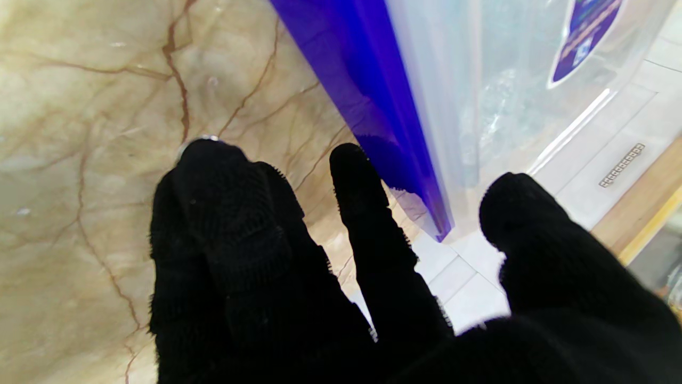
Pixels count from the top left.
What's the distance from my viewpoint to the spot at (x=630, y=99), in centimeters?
Roughly 37.5cm.
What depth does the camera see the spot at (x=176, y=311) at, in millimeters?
Approximately 71mm.
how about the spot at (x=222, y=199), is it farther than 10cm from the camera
No
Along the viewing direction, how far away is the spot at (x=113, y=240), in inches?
4.7in or so.
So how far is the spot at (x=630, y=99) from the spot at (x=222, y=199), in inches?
approx 20.7in
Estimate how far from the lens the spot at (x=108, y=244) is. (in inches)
I'd say 4.7in.
